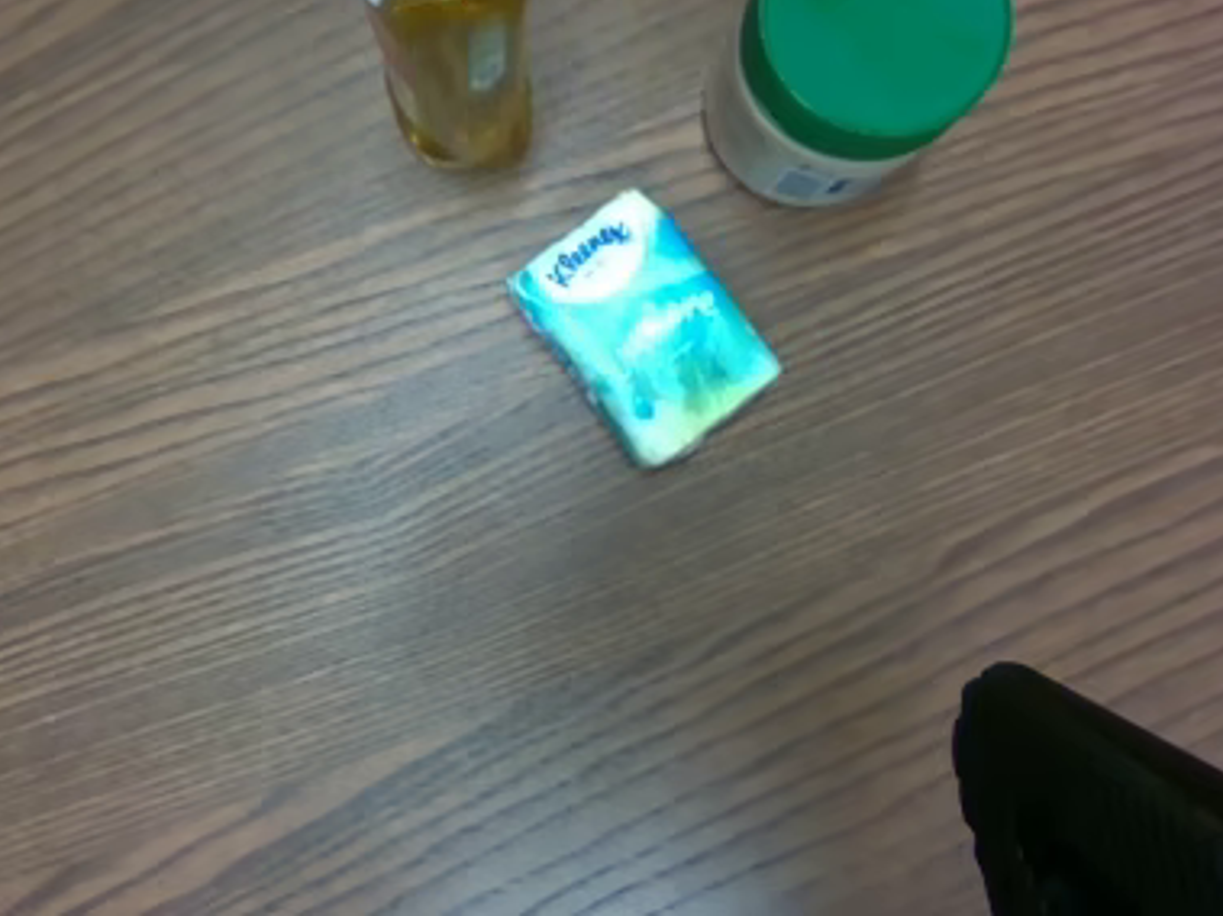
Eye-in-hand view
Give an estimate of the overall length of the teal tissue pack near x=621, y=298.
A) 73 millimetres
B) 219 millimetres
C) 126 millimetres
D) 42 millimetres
A)
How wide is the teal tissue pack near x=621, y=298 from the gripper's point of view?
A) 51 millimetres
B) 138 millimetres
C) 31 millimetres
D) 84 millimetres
A)
